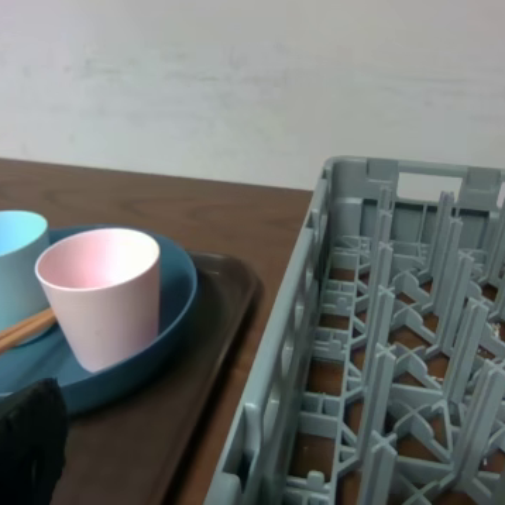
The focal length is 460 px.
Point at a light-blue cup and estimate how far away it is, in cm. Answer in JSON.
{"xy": [2, 291], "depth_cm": 30.0}
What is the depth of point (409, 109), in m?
0.551
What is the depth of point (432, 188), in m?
0.517
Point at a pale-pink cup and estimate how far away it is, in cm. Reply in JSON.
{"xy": [96, 270], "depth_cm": 32.3}
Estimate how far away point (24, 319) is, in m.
0.318
